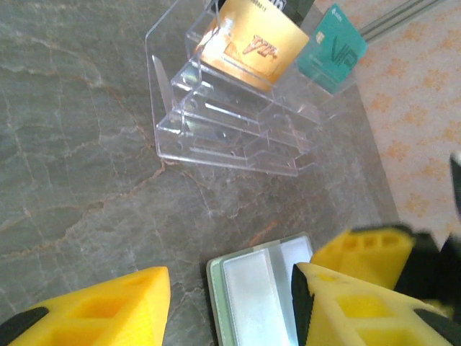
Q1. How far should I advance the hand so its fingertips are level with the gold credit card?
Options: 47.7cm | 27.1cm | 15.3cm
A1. 15.3cm

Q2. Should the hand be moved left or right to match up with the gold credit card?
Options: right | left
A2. right

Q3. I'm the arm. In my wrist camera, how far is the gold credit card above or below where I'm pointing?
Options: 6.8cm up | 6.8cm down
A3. 6.8cm up

